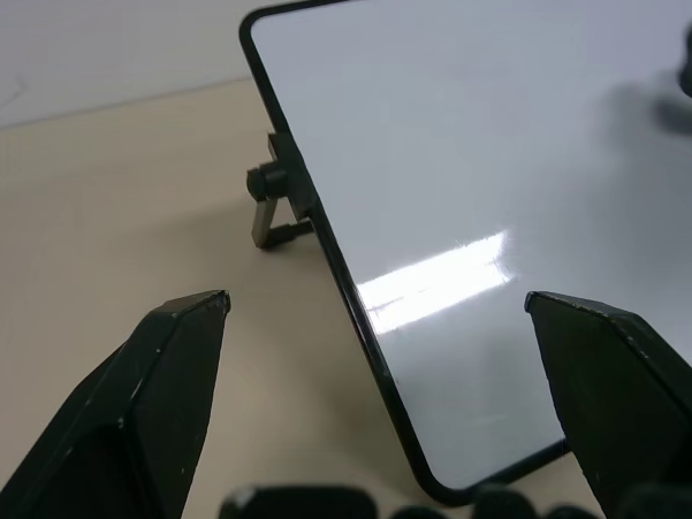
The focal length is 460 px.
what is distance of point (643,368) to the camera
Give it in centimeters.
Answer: Approx. 7 cm
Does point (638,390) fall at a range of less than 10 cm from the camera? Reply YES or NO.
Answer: YES
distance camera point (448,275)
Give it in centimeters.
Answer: Approx. 15 cm
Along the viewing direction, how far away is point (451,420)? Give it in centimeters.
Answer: Approx. 13 cm
